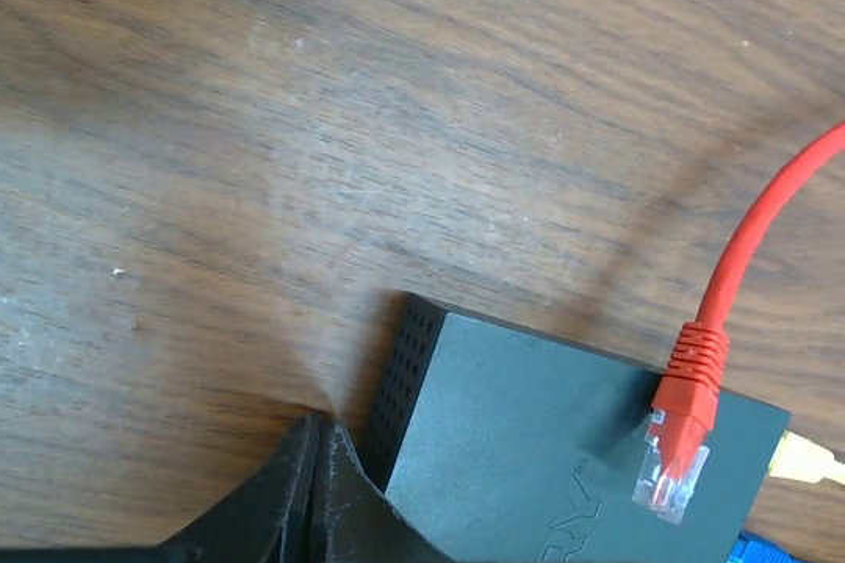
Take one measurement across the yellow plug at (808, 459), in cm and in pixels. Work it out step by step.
Real size ≈ 1.3 cm
Endpoints: (805, 482), (812, 442)
Apparent size = √((812 - 805)² + (482 - 442)²) = 41 px
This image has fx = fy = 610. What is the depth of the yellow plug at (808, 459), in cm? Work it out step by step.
Distance from the camera = focal length × real size / apparent size = 610 × 1.3 / 41 = 19.3 cm
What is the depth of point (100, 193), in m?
0.129
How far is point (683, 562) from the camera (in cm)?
15.8
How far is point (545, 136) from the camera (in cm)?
14.8
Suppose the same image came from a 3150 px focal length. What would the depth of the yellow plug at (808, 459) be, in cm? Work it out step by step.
Distance from the camera = focal length × real size / apparent size = 3150 × 1.3 / 41 = 99.9 cm
